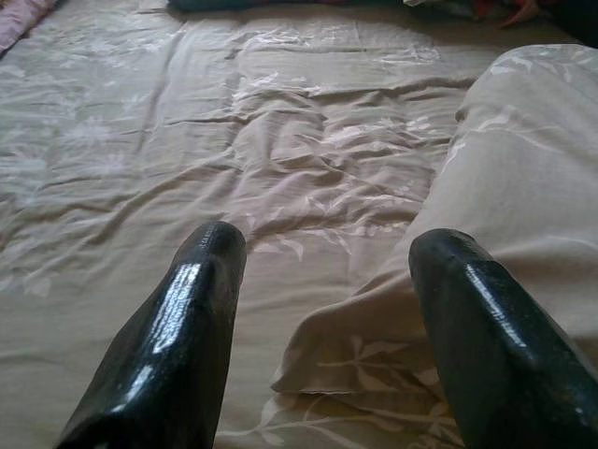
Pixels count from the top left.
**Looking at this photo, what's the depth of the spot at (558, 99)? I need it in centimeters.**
46.3 centimeters

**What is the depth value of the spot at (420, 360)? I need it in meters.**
0.301 meters

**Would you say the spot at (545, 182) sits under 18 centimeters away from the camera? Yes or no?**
no

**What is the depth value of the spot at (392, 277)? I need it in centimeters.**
30.4 centimeters

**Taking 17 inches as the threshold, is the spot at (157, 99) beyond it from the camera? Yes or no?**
yes

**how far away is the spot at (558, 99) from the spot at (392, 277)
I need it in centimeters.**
35.8 centimeters

